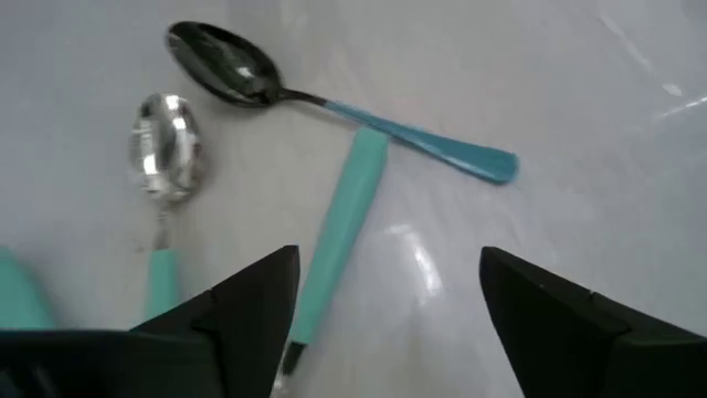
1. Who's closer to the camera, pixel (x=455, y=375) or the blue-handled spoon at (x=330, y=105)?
pixel (x=455, y=375)
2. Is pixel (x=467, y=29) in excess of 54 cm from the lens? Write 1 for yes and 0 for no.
0
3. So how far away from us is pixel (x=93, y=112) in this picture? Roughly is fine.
21 cm
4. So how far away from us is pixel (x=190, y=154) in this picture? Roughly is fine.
18 cm
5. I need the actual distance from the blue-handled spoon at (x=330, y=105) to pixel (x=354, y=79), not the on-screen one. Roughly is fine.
3 cm
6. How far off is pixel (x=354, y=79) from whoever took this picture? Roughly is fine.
22 cm
